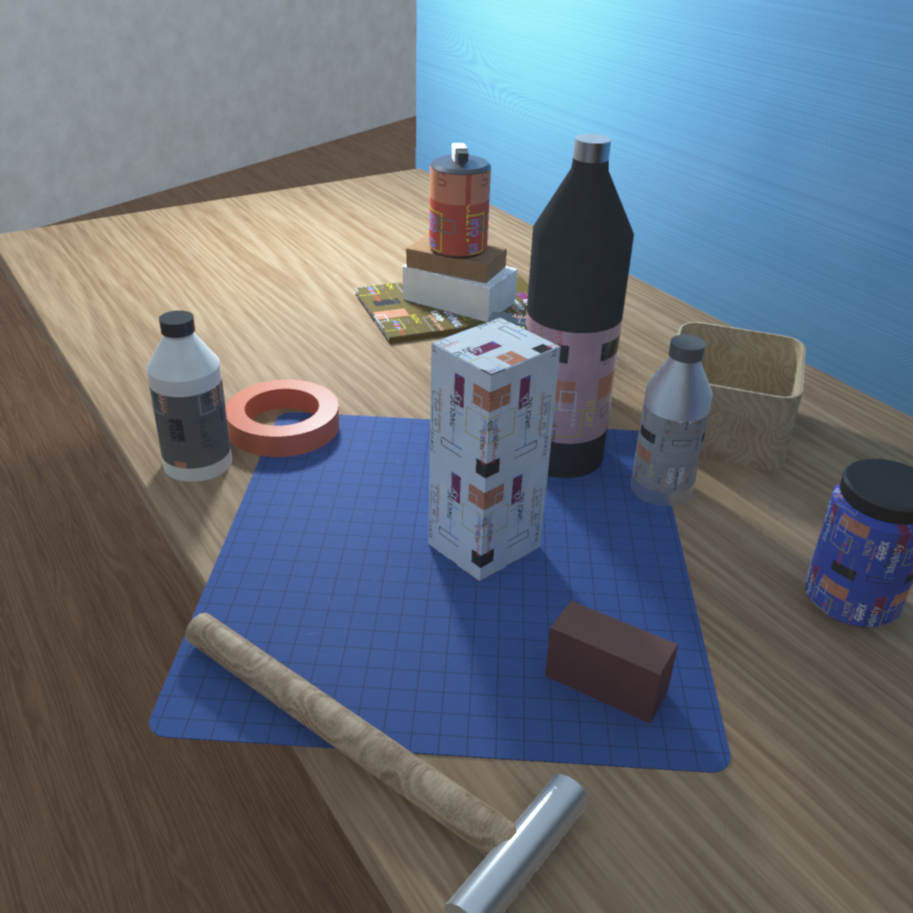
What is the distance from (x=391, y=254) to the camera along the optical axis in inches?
54.37

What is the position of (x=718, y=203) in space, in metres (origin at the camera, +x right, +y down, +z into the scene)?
(0.330, -0.318, 1.166)

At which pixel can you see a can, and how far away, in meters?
(459, 206), 1.114 meters

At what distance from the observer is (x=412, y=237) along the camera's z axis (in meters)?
1.441

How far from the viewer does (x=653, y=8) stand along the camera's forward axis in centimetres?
116.7

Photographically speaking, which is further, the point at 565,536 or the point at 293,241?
the point at 293,241

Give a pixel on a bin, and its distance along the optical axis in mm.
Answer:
(749,414), 897 mm

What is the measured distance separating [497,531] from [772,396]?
31.8cm

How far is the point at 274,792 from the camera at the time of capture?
1303mm

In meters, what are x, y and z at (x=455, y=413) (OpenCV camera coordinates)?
(-0.001, -0.033, 0.711)

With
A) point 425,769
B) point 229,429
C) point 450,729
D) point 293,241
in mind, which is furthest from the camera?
point 293,241

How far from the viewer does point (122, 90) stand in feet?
10.551

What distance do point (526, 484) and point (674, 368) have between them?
0.574 ft

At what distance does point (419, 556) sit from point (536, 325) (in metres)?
0.231

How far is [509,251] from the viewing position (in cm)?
140.4

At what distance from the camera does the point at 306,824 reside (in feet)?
4.138

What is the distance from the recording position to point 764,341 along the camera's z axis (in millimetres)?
1000

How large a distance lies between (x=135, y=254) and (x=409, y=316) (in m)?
0.458

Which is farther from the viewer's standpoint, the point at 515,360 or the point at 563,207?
the point at 563,207
